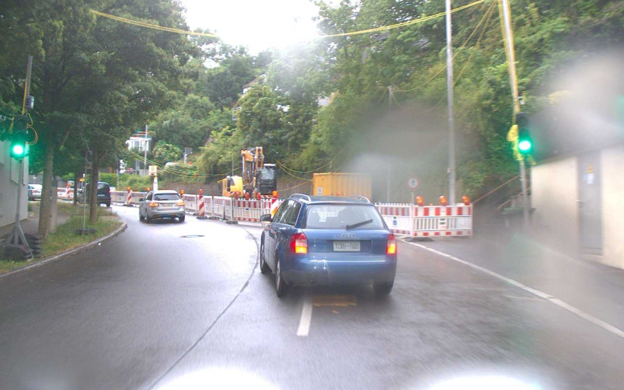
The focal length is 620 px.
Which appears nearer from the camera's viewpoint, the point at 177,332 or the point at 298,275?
the point at 177,332

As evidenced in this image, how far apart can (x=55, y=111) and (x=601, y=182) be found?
14.1 meters

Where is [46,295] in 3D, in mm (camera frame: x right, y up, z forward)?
(-4203, -1513, 10025)

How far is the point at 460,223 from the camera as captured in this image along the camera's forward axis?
2109 cm

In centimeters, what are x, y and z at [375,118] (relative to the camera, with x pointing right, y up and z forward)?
(303, 345, 2946)

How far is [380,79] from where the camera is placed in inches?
1407

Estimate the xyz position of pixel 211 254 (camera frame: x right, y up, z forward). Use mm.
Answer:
(-2444, -1378, 15250)

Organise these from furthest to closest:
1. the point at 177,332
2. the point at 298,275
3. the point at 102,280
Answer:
the point at 102,280 → the point at 298,275 → the point at 177,332

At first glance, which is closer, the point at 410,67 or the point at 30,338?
the point at 30,338

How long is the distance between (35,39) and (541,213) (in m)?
12.1

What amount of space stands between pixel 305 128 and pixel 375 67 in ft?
29.0

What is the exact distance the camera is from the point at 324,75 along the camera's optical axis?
40.0 metres

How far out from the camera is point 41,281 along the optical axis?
11714 millimetres

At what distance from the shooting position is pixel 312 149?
39711mm

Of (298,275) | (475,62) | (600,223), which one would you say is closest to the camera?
(298,275)

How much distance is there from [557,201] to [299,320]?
925cm

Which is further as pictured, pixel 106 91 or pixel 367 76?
pixel 367 76

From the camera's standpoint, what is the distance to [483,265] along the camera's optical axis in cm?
1282

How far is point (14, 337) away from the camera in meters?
7.05

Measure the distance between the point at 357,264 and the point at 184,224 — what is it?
820 inches

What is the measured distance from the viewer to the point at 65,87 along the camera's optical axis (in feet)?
57.3

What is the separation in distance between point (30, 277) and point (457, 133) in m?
15.5

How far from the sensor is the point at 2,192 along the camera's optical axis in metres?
23.7
